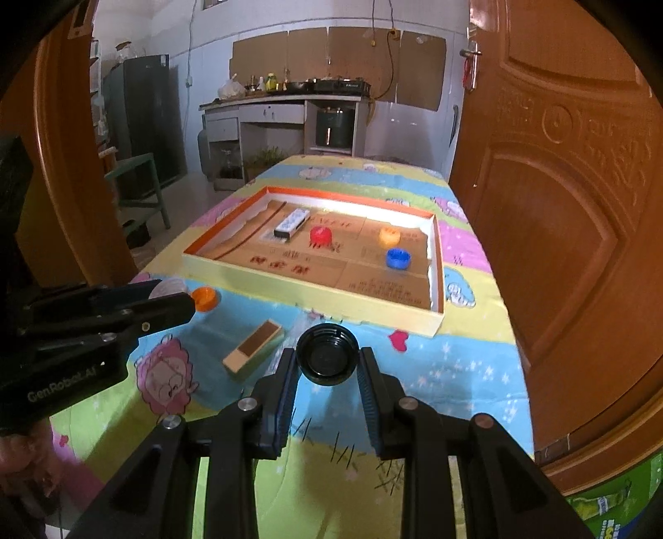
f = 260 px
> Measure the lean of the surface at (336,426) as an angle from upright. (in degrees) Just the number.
90
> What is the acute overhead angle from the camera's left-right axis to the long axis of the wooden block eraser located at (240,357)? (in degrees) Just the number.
55
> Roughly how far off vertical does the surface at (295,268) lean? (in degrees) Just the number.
79
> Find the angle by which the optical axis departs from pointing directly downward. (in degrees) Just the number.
51
